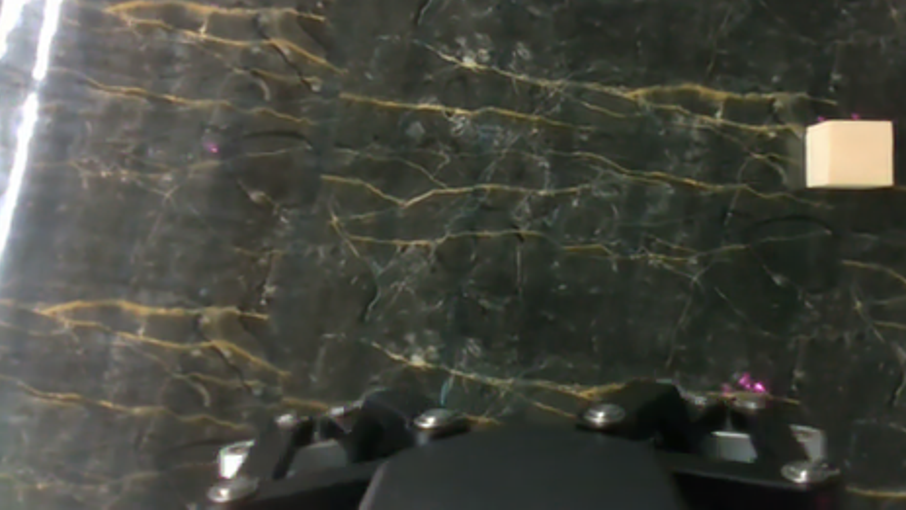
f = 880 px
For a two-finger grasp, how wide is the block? 1.5 inches
